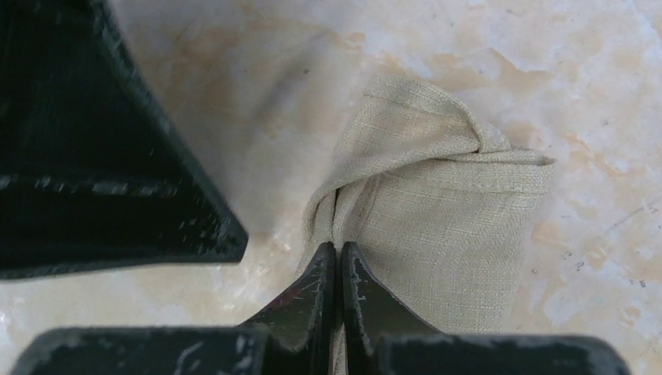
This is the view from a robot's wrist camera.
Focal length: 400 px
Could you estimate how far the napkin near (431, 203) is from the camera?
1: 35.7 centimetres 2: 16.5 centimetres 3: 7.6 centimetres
2: 16.5 centimetres
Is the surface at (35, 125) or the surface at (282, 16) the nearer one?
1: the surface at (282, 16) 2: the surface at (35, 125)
2: the surface at (35, 125)
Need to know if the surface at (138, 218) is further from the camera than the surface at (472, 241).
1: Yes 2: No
2: No
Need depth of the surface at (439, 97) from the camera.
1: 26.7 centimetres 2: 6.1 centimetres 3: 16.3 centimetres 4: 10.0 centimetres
3: 16.3 centimetres
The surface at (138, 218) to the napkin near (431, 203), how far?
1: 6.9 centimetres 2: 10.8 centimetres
2: 10.8 centimetres
